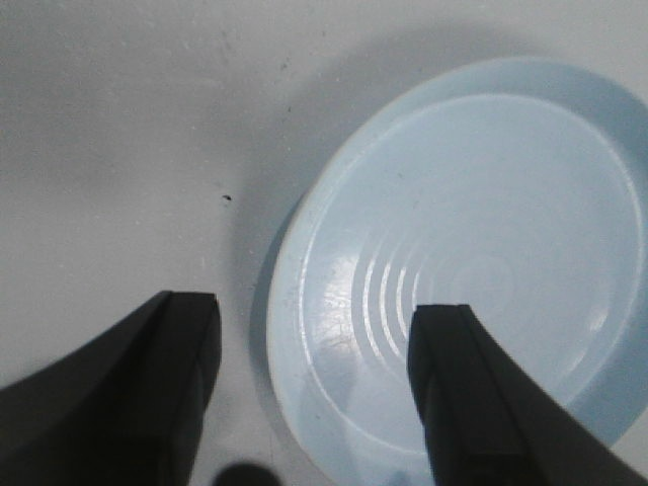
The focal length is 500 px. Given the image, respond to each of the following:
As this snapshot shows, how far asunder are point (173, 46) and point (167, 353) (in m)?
0.114

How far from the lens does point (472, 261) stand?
21.0 centimetres

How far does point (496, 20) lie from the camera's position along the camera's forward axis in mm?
193

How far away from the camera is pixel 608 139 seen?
21.2cm

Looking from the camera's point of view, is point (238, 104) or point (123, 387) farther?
point (238, 104)

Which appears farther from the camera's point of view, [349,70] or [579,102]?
[579,102]

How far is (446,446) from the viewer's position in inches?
3.28

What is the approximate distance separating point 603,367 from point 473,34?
166 millimetres

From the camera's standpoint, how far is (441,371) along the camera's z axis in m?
0.091

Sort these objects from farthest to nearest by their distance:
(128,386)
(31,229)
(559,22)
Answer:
(559,22), (31,229), (128,386)

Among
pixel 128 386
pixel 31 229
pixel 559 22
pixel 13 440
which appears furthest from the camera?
pixel 559 22

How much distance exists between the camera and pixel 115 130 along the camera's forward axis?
168 millimetres

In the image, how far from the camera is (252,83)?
0.175m

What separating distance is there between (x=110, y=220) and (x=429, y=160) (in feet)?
0.392

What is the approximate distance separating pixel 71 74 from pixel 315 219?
9.4 centimetres

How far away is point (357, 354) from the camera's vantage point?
0.202 m

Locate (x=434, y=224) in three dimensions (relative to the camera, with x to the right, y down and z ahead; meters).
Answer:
(0.045, 0.002, 0.202)

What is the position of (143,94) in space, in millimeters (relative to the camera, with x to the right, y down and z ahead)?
(-61, -42, 168)

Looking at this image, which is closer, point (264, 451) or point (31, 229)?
point (31, 229)

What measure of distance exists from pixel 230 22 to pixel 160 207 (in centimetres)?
6.8

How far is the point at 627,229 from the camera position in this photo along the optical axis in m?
0.226

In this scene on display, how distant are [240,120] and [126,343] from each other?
10.6 cm

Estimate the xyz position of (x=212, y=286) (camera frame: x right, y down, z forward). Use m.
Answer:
(-0.042, 0.024, 0.186)
